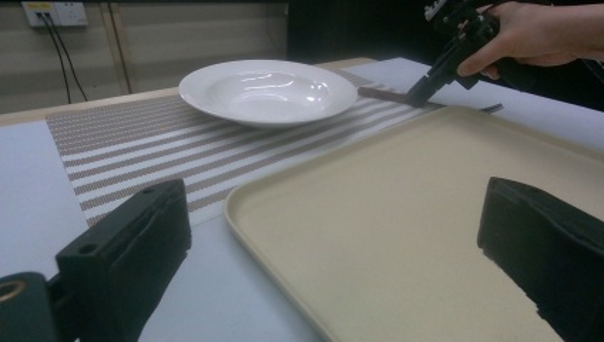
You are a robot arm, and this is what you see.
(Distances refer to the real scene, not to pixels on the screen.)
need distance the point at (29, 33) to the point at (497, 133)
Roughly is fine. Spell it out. one thousand four hundred twenty-nine millimetres
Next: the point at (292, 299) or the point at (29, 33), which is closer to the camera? the point at (292, 299)
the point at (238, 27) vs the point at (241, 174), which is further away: the point at (238, 27)
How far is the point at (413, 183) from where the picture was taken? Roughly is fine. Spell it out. two hundred eighty-two millimetres
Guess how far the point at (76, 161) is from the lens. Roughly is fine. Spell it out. two hundred seventy-six millimetres
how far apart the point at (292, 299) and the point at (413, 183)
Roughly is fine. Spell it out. one hundred sixty-seven millimetres
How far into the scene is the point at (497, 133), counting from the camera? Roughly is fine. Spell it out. three hundred eighty-five millimetres
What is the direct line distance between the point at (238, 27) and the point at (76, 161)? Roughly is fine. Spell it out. one thousand four hundred eighty-nine millimetres
